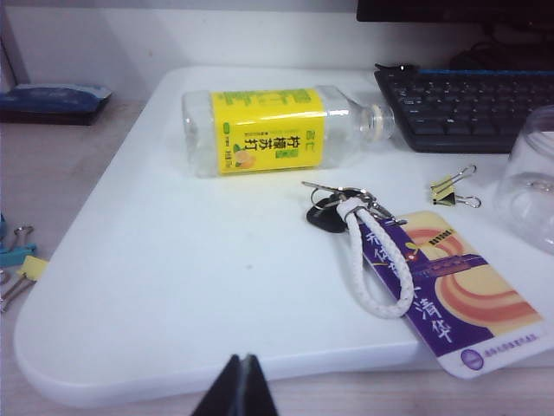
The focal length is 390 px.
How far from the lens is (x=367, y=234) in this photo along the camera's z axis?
0.816ft

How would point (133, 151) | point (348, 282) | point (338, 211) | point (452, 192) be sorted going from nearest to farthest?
point (348, 282), point (338, 211), point (452, 192), point (133, 151)

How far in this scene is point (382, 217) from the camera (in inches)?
10.51

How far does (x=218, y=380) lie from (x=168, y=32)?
542 mm

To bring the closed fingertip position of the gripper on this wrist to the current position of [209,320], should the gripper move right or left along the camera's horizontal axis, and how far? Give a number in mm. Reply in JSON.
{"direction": "left", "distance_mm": 30}

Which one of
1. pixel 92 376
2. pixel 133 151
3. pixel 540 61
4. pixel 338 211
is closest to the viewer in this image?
pixel 92 376

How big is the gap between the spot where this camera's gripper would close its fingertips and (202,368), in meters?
0.10

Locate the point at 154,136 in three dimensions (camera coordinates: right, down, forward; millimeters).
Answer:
(-123, -69, 372)

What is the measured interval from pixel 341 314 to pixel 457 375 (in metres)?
0.06

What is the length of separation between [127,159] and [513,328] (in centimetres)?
30.1

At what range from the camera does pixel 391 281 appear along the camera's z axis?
223 mm

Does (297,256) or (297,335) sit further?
(297,256)

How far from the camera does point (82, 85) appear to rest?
56.2cm

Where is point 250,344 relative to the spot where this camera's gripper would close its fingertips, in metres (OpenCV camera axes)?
(-0.008, 0.029, 0.100)

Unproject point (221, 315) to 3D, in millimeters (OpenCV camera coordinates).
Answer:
(-34, 56, 209)

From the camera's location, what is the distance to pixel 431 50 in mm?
554

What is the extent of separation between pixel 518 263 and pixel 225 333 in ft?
0.61

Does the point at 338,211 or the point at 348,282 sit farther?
the point at 338,211

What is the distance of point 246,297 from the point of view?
8.60 inches

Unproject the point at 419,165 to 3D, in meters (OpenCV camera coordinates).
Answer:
(0.119, -0.039, 0.346)

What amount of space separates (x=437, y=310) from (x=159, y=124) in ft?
1.01

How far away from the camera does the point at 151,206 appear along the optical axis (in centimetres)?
28.3

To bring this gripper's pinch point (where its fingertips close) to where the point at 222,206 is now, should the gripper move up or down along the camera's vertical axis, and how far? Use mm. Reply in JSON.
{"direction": "up", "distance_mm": 40}

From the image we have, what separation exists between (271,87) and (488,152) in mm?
261

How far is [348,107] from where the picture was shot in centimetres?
30.8

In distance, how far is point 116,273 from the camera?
23.1 centimetres

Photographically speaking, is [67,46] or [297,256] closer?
[297,256]
